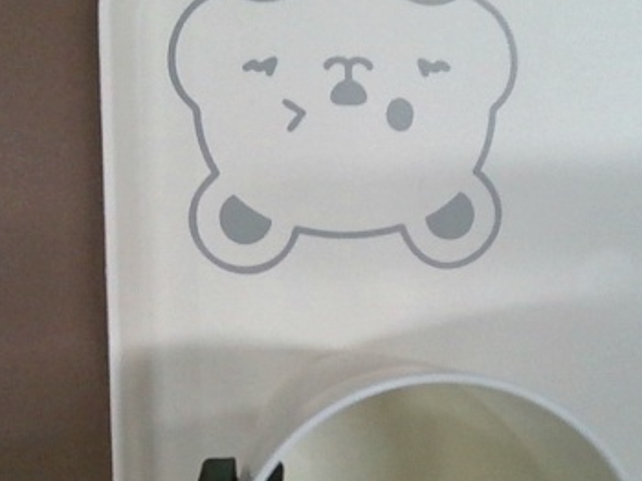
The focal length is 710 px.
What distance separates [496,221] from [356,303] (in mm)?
50

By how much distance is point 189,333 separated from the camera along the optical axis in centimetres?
20.7

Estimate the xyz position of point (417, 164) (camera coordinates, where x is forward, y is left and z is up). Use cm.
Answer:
(21.6, -2.9, 2.3)

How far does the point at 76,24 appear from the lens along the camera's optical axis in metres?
0.201

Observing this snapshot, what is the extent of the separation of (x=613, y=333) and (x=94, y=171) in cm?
16.8

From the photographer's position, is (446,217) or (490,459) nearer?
(490,459)

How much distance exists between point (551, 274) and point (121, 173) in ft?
0.439

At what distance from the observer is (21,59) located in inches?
7.84

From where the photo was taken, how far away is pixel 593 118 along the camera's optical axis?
0.225 m

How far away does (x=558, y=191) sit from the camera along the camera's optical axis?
0.224 m

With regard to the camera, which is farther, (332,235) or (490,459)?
(332,235)

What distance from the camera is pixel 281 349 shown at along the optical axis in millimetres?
212

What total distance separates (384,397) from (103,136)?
10.7cm

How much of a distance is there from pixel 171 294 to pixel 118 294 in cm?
1.5

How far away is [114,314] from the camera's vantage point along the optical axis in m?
0.195

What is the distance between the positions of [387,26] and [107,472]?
0.157m

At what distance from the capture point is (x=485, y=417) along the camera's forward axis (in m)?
0.195

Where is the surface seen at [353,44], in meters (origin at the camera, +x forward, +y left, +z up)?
(0.211, -0.009, 0.057)

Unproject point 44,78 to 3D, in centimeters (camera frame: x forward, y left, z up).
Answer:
(20.0, 7.9, 4.6)

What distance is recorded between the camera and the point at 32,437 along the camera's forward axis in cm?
20.4
